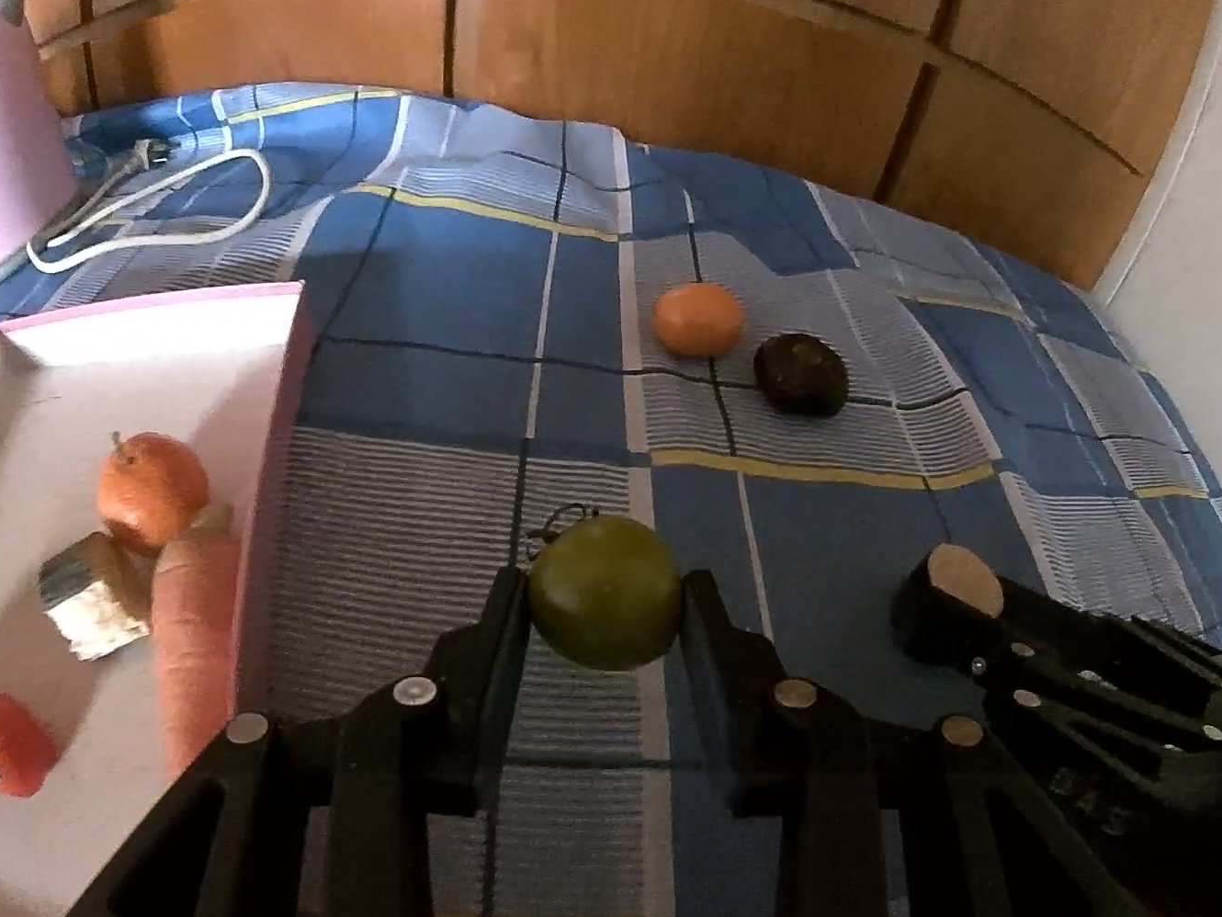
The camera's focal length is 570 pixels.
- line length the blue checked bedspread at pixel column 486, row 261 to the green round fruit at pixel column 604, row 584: 8 inches.
